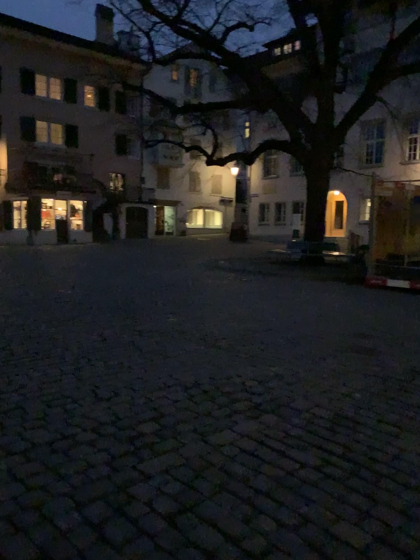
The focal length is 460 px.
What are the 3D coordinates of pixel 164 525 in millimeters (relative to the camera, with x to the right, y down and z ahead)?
(-201, 1122, 2070)

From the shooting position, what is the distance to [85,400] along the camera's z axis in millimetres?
3408

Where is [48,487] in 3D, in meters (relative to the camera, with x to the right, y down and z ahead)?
(-0.81, 1.07, 2.33)

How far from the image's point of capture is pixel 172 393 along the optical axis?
3.61 m

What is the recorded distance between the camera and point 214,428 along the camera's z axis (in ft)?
9.93

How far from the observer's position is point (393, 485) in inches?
96.1

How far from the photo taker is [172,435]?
2.92m

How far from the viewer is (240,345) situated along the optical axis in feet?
16.3

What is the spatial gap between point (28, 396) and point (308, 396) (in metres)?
2.13

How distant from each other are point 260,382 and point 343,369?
0.91m

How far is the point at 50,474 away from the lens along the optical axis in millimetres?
2439

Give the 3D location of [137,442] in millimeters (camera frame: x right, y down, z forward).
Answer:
(-433, 1021, 2816)

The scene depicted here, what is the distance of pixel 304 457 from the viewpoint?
269cm

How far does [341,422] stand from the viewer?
3.18 metres

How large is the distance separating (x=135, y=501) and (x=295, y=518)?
761mm
